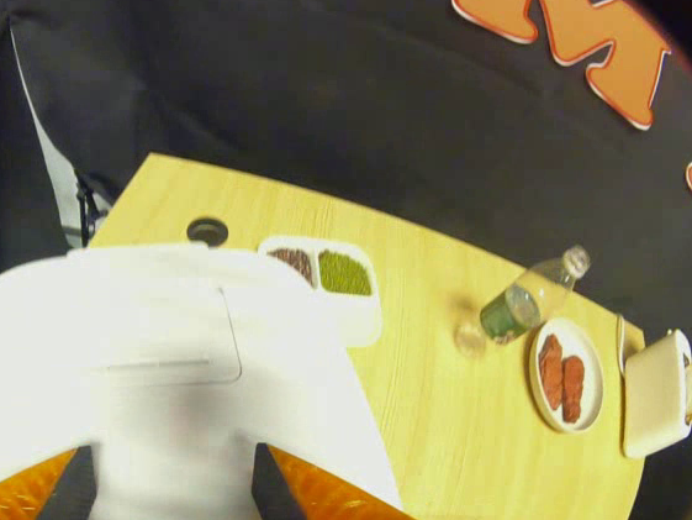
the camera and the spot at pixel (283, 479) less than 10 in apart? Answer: yes
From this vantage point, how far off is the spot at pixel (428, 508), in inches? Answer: The depth is 13.5 in.
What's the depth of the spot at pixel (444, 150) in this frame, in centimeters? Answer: 56.4 cm from the camera.
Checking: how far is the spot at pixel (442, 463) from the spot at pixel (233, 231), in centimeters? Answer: ~41.8 cm
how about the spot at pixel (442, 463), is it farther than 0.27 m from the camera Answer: yes
